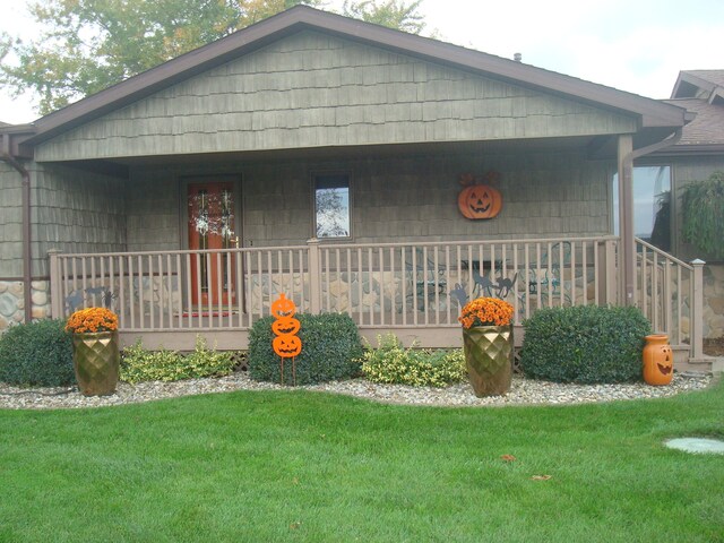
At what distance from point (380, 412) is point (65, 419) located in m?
2.86

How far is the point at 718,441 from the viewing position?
5156 millimetres

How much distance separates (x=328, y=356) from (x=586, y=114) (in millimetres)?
3932

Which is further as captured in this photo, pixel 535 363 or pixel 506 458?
pixel 535 363

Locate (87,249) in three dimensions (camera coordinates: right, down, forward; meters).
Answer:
(-3.74, -0.30, 9.52)

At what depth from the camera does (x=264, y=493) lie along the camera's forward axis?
4.20 metres

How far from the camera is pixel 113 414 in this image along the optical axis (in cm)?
642

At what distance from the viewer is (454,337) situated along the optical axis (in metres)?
7.97

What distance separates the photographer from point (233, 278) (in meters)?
10.7

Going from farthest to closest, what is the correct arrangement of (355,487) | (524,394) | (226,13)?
(226,13)
(524,394)
(355,487)

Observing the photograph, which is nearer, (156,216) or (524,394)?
(524,394)

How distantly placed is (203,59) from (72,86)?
18304mm

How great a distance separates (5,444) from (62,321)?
106 inches

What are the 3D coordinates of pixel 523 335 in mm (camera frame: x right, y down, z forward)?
(1804, 715, 7812)

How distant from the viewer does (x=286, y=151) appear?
893 cm

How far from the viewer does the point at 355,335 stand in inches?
305

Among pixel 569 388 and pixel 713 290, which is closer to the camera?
pixel 569 388

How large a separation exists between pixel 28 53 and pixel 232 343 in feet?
68.9

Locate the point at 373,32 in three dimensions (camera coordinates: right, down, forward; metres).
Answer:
(0.14, -2.73, 7.98)

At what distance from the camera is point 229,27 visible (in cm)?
2317

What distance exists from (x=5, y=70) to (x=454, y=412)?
23881 millimetres

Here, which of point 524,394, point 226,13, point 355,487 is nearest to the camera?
point 355,487

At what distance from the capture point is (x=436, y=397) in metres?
6.83
